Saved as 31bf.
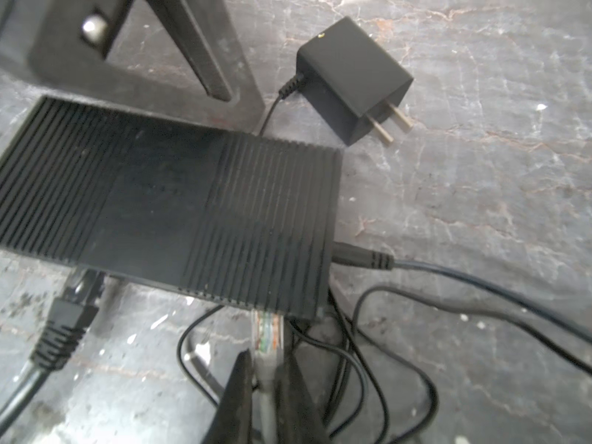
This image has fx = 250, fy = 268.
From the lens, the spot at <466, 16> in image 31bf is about 7 inches away.
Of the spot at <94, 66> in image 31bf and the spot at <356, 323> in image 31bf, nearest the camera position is the spot at <94, 66> in image 31bf.
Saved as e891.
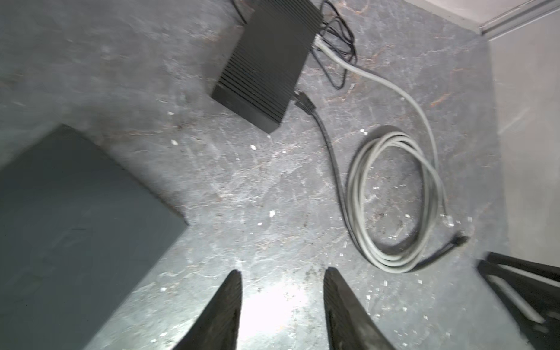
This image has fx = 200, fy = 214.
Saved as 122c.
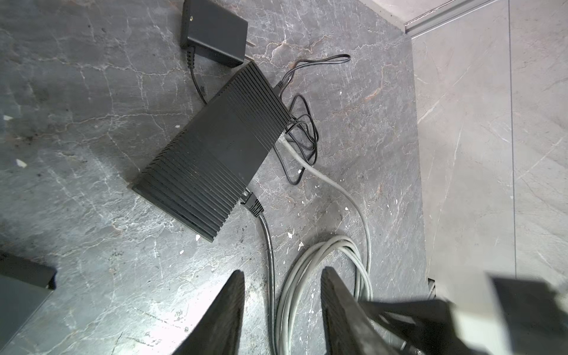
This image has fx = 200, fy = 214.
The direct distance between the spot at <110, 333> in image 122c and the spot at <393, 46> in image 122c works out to 24 inches.
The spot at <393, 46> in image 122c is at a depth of 18 inches.
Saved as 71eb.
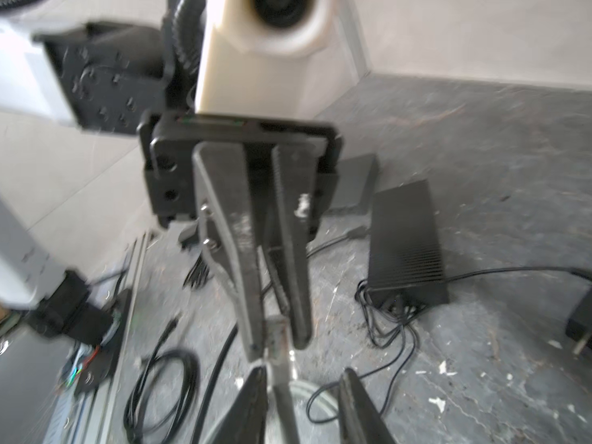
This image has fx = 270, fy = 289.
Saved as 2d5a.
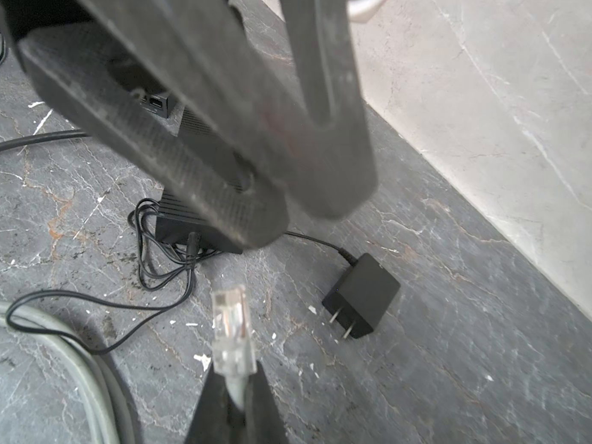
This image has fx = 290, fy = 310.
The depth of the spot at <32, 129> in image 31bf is 4 inches.
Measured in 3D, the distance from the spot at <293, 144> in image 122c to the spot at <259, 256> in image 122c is 5 inches.
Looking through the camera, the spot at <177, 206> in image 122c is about 6 inches away.
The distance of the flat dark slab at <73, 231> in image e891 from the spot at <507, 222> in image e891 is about 32 inches.
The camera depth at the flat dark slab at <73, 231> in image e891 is 5 inches.
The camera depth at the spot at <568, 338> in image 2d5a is 13 inches.
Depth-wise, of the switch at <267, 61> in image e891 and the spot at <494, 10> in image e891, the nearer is the switch at <267, 61> in image e891.
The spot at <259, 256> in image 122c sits 9 inches from the camera.
